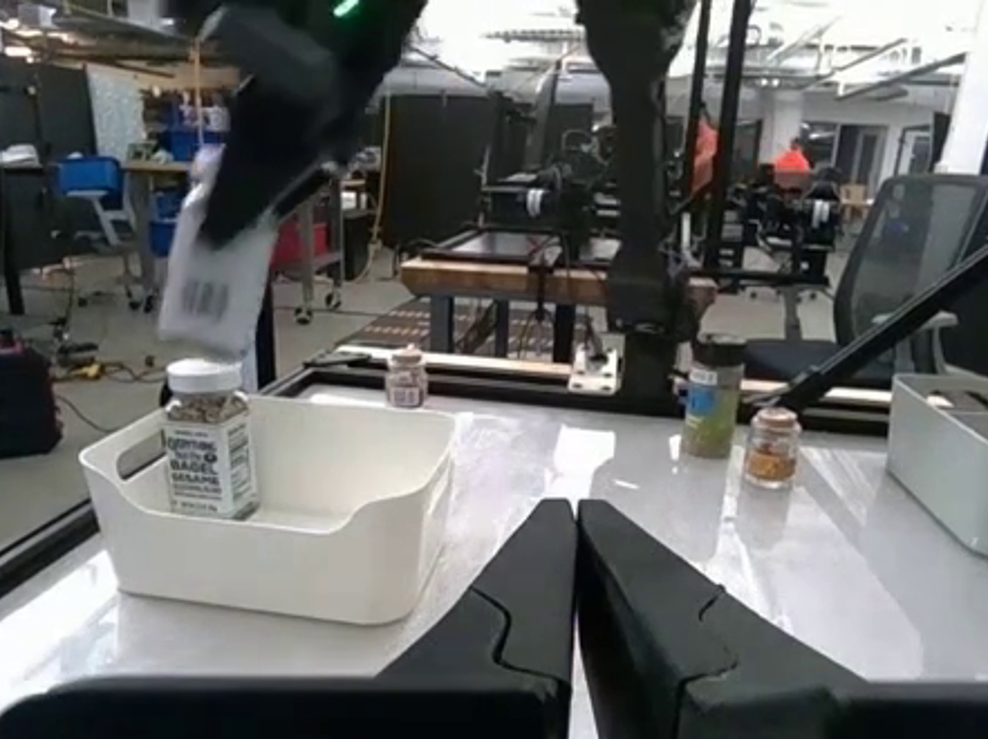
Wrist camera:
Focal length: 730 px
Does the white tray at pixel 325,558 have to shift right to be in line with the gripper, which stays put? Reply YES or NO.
YES
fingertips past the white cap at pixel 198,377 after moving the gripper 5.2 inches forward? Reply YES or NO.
NO
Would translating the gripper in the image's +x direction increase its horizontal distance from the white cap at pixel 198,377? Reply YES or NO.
YES
